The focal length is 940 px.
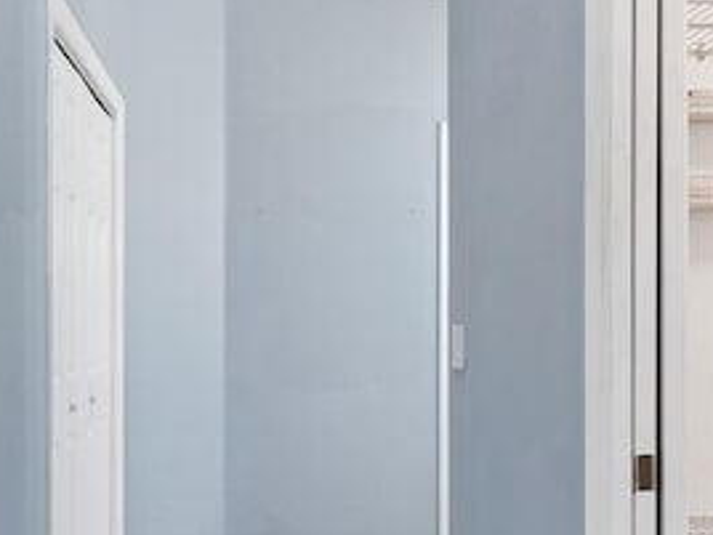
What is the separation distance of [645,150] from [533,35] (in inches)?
19.0

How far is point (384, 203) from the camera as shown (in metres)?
4.80

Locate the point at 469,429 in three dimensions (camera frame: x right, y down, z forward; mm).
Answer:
(293, 432, 2509)

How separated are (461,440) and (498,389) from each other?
43 centimetres

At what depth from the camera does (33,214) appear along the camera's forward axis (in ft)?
7.82

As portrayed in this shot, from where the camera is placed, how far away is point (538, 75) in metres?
2.00

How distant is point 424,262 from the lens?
4817 millimetres

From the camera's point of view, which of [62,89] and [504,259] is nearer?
[504,259]

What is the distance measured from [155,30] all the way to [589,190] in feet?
10.4

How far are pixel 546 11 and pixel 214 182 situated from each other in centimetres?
290

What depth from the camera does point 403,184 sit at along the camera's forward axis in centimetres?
483

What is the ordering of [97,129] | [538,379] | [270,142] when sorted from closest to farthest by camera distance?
[538,379] → [97,129] → [270,142]

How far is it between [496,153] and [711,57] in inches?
19.2

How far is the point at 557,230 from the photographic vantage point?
1.86 m

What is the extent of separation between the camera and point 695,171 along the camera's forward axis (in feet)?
6.99

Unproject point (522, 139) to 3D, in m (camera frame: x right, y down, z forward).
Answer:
(0.35, -0.27, 2.10)

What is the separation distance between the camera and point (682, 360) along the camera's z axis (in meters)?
1.65

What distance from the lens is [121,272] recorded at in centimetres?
398

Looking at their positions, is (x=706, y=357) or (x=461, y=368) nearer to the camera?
(x=706, y=357)

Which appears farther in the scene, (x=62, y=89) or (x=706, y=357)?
(x=62, y=89)

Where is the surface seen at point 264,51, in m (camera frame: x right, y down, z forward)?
(-0.47, -1.07, 4.80)

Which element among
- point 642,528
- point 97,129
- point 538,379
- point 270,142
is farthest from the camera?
point 270,142

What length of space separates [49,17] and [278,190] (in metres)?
2.21
